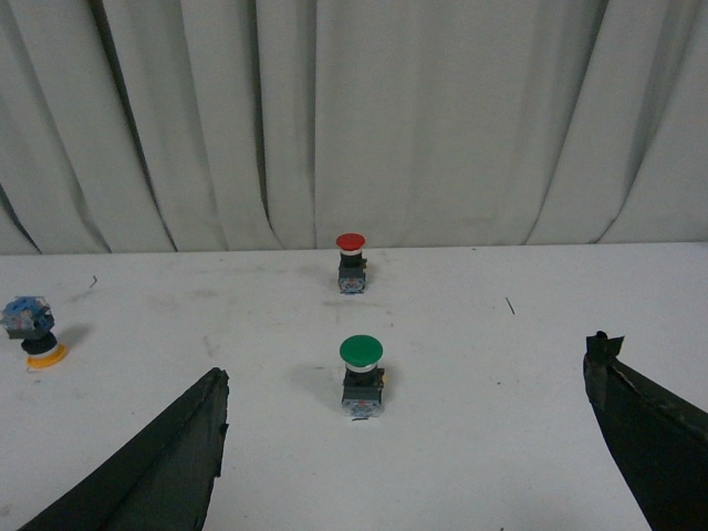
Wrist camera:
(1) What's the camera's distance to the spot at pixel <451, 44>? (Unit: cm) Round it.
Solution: ~53 centimetres
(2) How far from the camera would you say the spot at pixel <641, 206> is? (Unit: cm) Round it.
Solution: ~65 centimetres
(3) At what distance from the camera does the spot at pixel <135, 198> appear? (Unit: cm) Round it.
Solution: ~65 centimetres
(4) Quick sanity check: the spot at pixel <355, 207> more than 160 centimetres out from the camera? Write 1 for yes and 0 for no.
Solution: 0
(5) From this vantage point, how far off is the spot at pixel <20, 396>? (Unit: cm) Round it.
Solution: ~45 centimetres
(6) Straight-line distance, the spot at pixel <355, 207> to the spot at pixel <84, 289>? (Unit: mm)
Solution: ~409 millimetres
